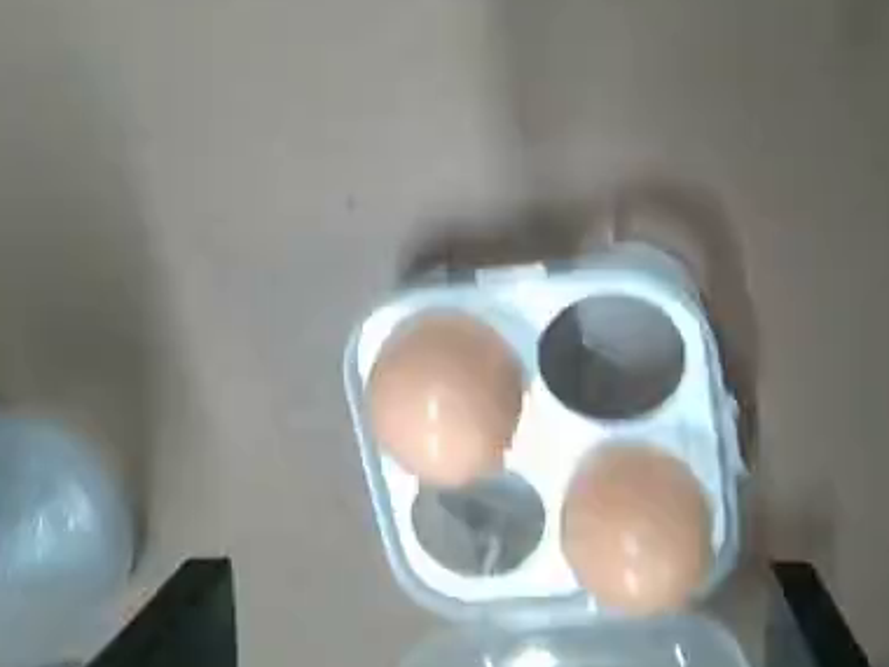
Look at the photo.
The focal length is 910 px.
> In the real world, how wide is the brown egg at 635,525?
40 mm
